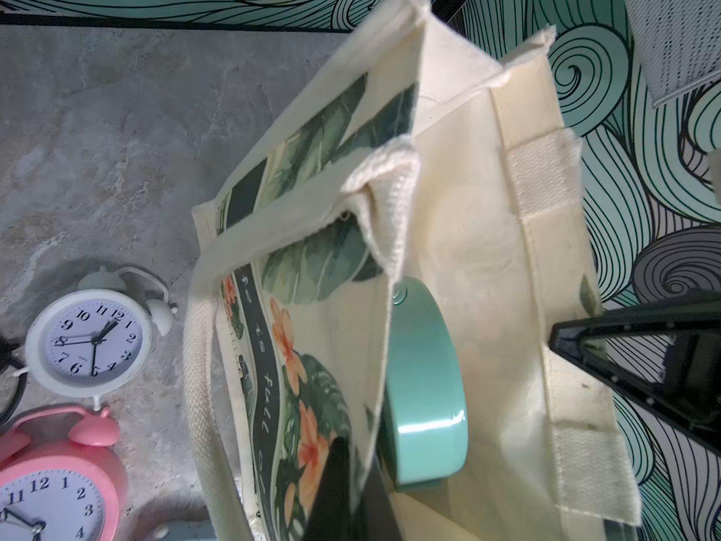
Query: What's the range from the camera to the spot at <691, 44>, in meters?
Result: 0.326
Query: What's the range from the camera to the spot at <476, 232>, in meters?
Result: 0.211
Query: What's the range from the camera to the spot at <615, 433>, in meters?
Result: 0.173
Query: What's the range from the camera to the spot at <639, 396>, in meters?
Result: 0.162
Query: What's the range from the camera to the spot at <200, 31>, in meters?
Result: 0.376
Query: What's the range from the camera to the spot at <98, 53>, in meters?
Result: 0.317
